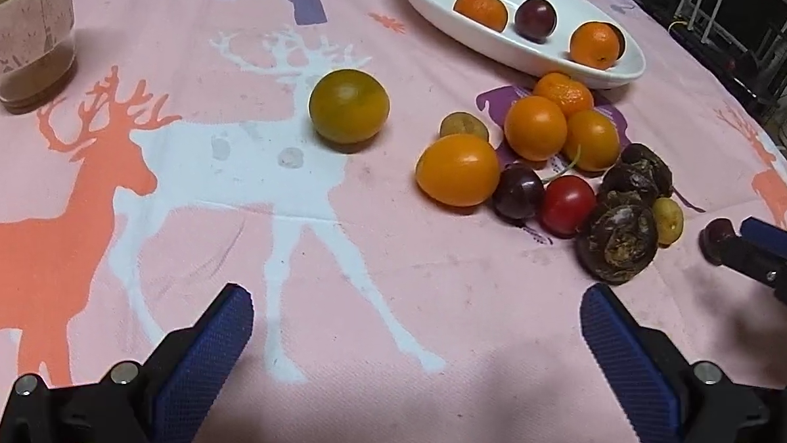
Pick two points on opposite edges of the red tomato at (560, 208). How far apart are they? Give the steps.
Actual size: about 3.2 cm
Edges: (546, 230), (583, 178)
Apparent size = sqrt((583 - 546)^2 + (230 - 178)^2) = 64 px
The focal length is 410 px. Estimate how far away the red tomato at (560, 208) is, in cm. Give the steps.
Distance from the camera = focal length * actual size / apparent size = 410 * 3.2 / 64 = 20.5 cm
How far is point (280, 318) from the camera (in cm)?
13.7
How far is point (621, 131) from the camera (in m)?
0.29
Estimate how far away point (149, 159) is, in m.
0.16
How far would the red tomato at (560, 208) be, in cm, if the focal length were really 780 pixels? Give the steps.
Distance from the camera = focal length * actual size / apparent size = 780 * 3.2 / 64 = 39.0 cm
